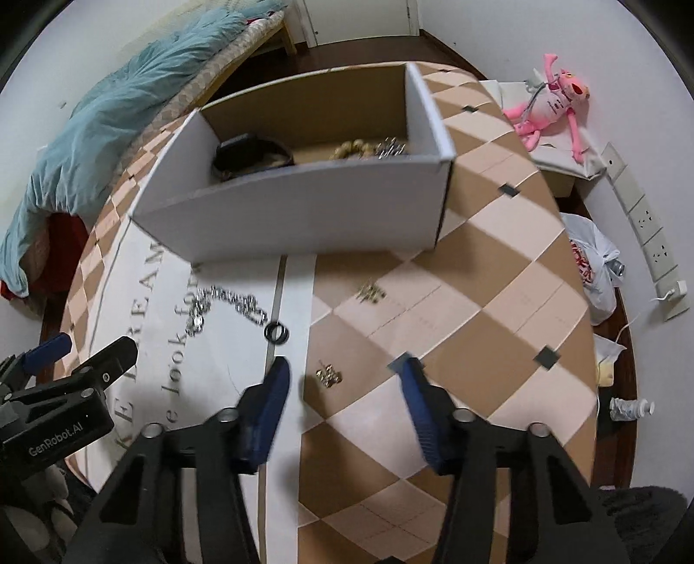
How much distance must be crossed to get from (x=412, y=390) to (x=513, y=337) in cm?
7.5

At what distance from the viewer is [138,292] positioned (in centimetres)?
18.9

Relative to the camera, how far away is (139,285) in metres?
0.192

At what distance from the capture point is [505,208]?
0.155 m

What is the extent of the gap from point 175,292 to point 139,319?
0.158 ft

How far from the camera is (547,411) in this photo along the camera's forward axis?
0.106m

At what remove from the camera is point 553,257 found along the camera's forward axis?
13.6cm

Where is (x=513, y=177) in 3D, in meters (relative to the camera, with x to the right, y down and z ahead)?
(0.131, -0.092, 0.163)

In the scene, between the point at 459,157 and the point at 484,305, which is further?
the point at 459,157

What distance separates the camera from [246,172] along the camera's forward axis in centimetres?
20.9

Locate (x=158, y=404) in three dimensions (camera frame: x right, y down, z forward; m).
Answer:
(-0.136, 0.079, 0.147)

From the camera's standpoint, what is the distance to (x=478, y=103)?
8.07 inches

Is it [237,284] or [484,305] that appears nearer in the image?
[484,305]

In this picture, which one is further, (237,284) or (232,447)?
(237,284)

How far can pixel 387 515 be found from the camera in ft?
0.339

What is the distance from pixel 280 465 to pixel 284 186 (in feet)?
0.466

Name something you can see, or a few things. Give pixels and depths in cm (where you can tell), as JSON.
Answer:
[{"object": "pink plush toy", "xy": [551, 104]}, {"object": "silver chain", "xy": [245, 304]}, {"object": "black ring", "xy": [276, 333]}, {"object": "plastic bag", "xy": [590, 265]}, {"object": "checkered cloth", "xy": [477, 304], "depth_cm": 13.7}, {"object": "wooden bead bracelet", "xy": [351, 150]}]

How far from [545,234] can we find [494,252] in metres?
0.048
